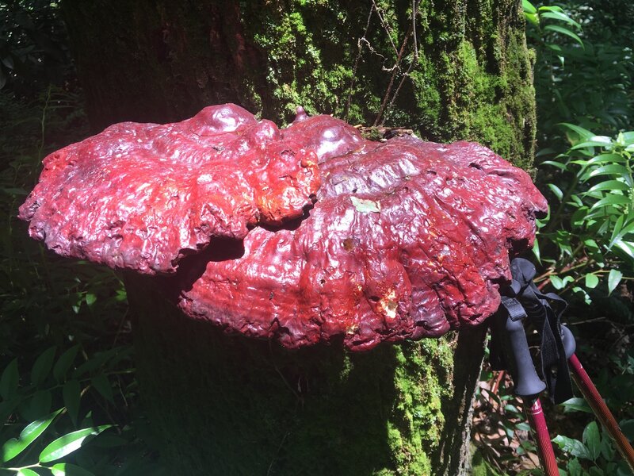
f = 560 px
**Question:** Estimate the physical length of the red bracket fungus seen at (301, 251) from the picture.
**Answer:** Probably 45.3 cm.

**Question:** How much length does the shelf fungus cap seen at (376, 246) have?
**Answer:** Approximately 33.8 cm.

**Question:** Report the depth value at the red bracket fungus seen at (301, 251).
**Answer:** About 50.7 cm from the camera.

**Question:** Can you tell how far the shelf fungus cap seen at (376, 246) is from the camera?
**Answer:** About 50.7 cm.

